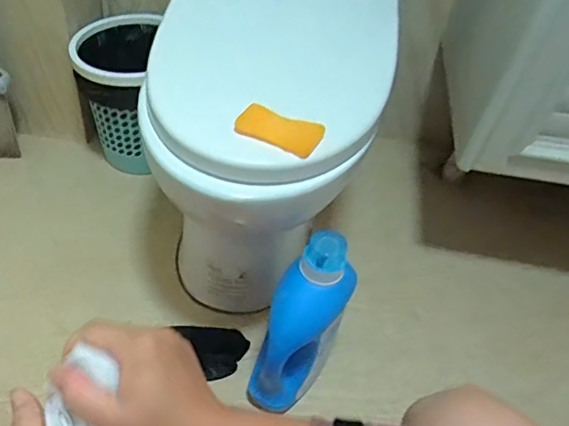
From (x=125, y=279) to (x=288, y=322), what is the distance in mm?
368

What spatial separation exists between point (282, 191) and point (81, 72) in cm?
57.1

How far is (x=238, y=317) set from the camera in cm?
91.0

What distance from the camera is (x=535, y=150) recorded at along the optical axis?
0.864 m

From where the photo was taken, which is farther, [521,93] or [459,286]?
[459,286]

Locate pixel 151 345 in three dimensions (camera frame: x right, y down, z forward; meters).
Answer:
(-0.087, 0.086, 0.314)

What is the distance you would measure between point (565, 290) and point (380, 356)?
44.2 centimetres

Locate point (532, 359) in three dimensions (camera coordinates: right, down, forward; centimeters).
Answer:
(46.6, 29.2, 108.3)

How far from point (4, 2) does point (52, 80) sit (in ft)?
0.575

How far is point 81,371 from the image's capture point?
30.5cm

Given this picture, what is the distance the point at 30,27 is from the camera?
104.1 cm

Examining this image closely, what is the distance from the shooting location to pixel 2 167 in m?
1.085

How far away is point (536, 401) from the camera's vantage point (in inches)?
41.95

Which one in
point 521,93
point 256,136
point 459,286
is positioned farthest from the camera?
point 459,286

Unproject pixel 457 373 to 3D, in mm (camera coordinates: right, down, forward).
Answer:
(300, 296, 977)

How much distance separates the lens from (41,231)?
0.979m

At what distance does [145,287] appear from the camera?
36.78 inches

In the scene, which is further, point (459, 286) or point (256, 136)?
point (459, 286)

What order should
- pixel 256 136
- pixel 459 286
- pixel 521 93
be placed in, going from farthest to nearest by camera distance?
pixel 459 286 → pixel 521 93 → pixel 256 136

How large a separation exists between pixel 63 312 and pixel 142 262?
179 mm

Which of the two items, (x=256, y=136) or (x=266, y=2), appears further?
(x=266, y=2)

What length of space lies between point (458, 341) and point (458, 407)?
24.70 inches

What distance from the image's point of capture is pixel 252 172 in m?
0.625
